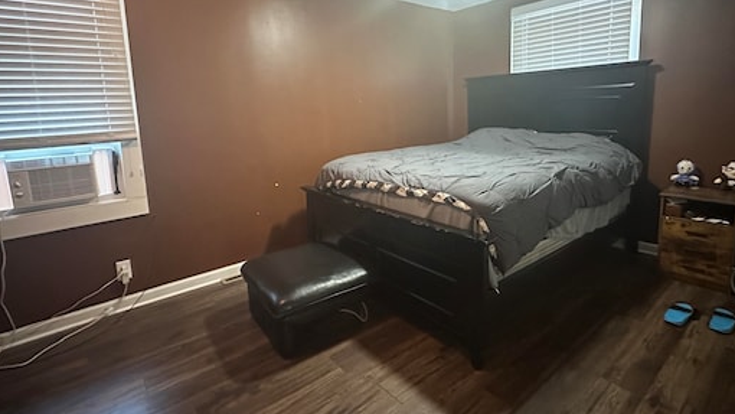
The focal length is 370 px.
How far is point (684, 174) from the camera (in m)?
2.752
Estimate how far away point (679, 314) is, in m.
2.131
